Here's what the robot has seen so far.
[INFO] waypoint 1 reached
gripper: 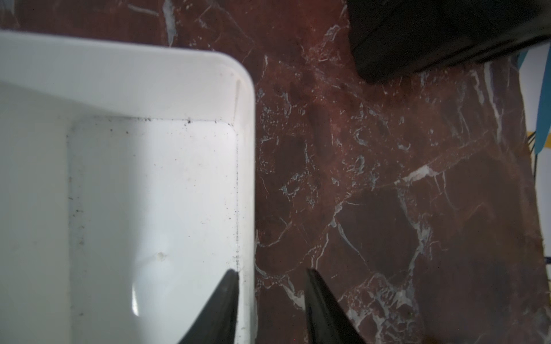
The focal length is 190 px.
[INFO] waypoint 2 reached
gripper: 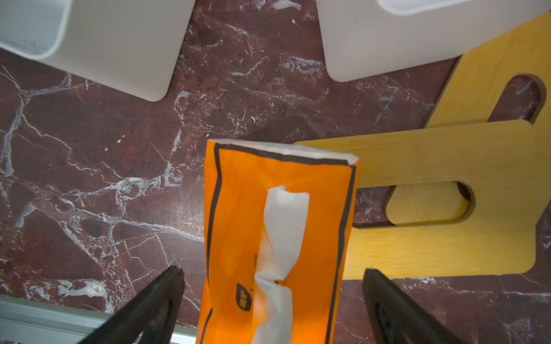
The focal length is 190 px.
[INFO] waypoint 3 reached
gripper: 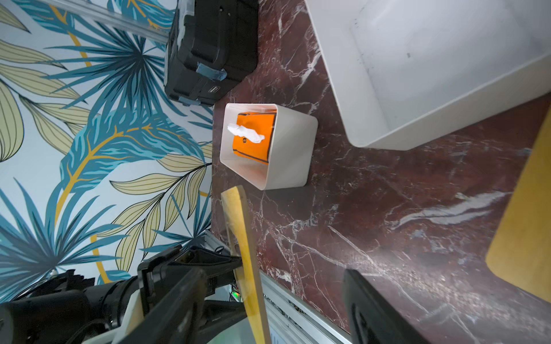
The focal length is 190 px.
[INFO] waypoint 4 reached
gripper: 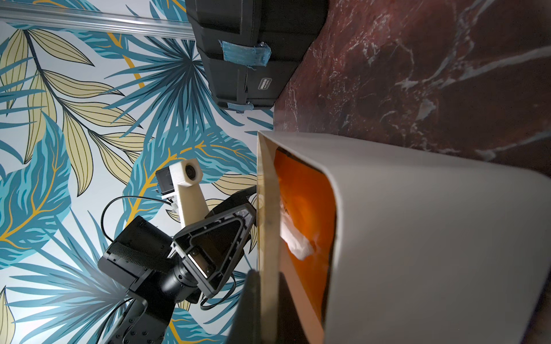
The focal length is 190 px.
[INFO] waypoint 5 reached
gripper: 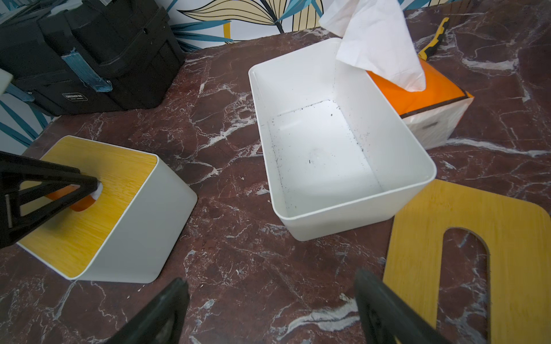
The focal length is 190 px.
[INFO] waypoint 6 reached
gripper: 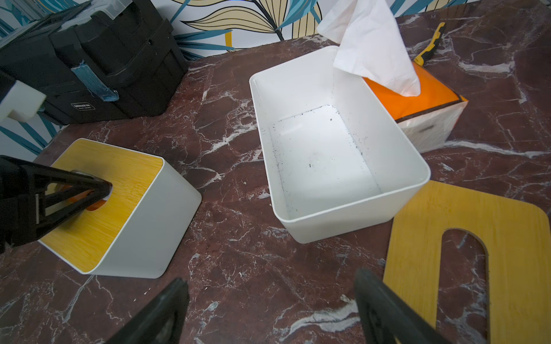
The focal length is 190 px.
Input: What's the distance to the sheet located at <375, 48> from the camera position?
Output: 7.7 inches
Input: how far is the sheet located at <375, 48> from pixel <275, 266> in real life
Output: 9.8 inches
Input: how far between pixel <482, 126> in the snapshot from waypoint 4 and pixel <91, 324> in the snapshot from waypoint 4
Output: 35.6 inches
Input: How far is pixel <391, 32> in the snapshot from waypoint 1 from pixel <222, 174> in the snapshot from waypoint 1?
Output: 6.1 inches
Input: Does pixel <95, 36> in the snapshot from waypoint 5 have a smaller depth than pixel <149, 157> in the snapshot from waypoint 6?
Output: no
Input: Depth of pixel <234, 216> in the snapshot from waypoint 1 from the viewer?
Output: 6.4 inches
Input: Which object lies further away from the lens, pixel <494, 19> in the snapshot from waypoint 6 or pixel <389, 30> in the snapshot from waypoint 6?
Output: pixel <494, 19> in the snapshot from waypoint 6
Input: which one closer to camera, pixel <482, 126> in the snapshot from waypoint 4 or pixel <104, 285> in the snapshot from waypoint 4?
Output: pixel <482, 126> in the snapshot from waypoint 4
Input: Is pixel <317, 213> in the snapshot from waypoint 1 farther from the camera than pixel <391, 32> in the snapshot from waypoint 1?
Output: yes
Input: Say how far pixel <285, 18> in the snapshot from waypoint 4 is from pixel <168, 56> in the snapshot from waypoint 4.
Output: 20.7 inches
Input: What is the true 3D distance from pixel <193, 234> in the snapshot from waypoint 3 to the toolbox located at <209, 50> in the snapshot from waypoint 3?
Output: 26.1 inches
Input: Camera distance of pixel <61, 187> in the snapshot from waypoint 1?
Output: 5.4 inches
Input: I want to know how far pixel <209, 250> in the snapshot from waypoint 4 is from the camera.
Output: 7.5 inches
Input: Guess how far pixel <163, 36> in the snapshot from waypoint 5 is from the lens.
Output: 17.4 inches
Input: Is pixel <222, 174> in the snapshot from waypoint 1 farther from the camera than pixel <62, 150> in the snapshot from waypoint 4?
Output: no
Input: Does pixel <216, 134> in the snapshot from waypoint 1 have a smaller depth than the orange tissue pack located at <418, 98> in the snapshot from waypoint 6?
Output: yes
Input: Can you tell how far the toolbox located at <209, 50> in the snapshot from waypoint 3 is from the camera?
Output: 17.6 inches
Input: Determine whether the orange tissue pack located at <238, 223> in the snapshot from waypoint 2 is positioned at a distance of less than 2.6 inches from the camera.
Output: no
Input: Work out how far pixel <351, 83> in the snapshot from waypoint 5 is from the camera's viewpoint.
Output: 9.7 inches
